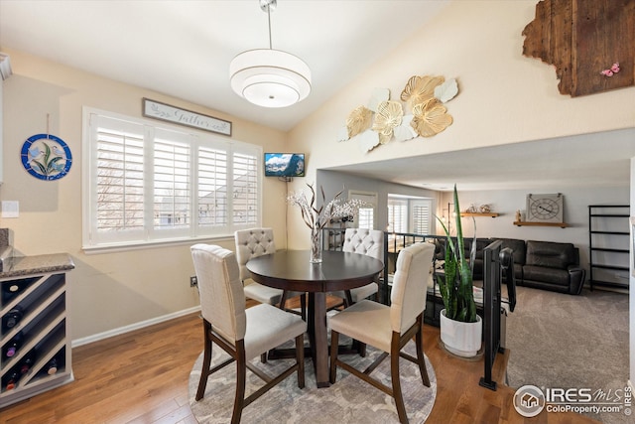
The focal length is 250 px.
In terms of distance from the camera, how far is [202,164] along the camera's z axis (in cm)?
311

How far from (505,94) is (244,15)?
7.35 ft

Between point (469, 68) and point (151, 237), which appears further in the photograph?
point (151, 237)

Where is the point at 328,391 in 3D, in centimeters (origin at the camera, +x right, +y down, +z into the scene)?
(8, 126, 177)

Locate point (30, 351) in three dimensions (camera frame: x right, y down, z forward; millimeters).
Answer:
(-2021, 977, 1774)

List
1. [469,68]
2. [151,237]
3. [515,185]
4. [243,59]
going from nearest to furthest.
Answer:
1. [243,59]
2. [469,68]
3. [151,237]
4. [515,185]

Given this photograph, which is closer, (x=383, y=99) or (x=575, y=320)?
(x=383, y=99)

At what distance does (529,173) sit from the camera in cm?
364

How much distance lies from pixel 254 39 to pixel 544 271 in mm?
6193

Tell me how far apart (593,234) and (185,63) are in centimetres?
772

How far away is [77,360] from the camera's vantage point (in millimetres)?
2102

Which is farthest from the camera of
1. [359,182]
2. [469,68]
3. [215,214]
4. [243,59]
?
[359,182]

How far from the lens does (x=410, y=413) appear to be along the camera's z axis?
1.58 m

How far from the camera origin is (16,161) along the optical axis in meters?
2.04

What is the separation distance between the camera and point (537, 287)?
16.3 ft

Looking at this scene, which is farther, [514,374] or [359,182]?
[359,182]

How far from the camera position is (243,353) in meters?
1.45

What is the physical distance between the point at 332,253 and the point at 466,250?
4671 millimetres

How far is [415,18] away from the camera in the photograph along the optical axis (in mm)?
2439

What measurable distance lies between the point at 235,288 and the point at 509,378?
2589 millimetres

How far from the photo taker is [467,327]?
2.17 m

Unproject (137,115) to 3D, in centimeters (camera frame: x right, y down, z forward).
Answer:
(-187, -100, 262)

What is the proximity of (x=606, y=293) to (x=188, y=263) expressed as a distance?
726 centimetres
